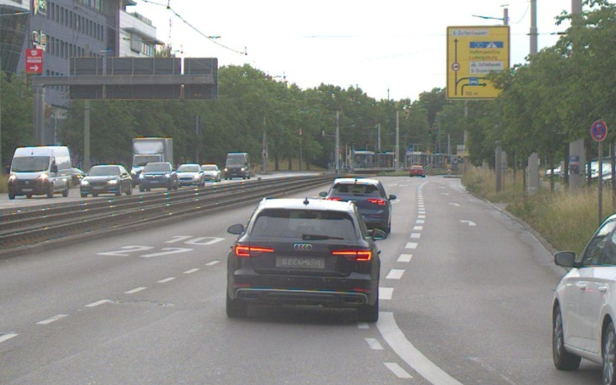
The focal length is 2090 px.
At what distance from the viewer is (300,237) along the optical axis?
2325 cm

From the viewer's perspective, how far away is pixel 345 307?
23.0 m

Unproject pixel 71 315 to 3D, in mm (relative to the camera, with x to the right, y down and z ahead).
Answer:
(-2861, 1485, 25155)

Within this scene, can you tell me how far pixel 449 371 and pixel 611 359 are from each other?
2.68 m

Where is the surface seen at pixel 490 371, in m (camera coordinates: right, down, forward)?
(1.69, 1.64, 19.38)

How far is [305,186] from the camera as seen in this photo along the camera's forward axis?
23.1 m

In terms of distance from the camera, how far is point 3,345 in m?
20.9

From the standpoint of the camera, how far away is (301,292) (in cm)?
2312

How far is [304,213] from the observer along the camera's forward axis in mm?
23219

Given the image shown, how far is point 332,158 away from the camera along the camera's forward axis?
23.1m

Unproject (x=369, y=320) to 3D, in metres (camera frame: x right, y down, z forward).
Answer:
(0.69, 1.44, 23.62)

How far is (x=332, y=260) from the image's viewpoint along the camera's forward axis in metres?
23.2

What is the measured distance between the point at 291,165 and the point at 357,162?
28.5 inches

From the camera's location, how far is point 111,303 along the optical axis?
92.1ft

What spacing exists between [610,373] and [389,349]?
4856 mm
